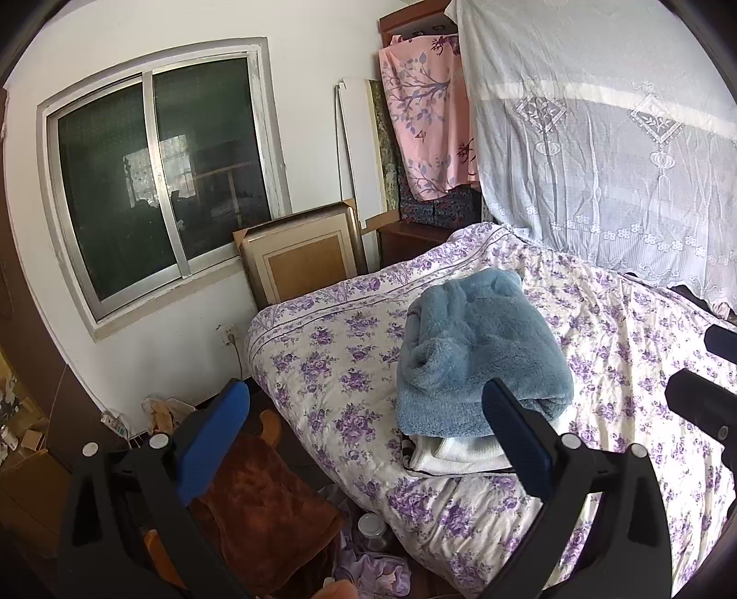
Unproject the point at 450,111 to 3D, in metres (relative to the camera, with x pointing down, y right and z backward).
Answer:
(-0.896, 0.400, -1.066)

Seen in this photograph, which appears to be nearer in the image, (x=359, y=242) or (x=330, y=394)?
(x=330, y=394)

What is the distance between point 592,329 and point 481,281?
422mm

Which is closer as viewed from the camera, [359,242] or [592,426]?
[592,426]

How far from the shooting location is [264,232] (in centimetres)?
127.6

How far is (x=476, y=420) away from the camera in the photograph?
241 millimetres

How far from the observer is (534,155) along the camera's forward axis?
78.8 centimetres

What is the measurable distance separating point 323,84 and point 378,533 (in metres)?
1.728

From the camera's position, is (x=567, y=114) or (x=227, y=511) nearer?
(x=227, y=511)

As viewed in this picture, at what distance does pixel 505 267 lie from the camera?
83.6cm

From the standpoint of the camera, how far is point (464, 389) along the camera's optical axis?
229 mm

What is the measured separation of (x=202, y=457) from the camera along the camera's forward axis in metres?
0.068

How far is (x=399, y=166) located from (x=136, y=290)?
1605 millimetres

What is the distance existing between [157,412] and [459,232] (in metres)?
1.545

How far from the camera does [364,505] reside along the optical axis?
39.5 cm

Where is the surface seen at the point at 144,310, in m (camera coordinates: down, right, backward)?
(0.036, -1.047, -1.050)

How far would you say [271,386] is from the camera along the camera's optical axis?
567 millimetres

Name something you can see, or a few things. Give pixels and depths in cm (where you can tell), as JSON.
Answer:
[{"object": "chair", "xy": [258, 507], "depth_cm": 37.2}, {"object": "folded fluffy blue garment", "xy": [479, 360], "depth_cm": 24.8}, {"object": "jar", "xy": [371, 530], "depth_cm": 38.1}, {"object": "folded white garment", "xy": [456, 454], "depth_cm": 24.5}, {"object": "lace curtain", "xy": [599, 138]}, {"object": "purple floral quilt", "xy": [622, 369]}]
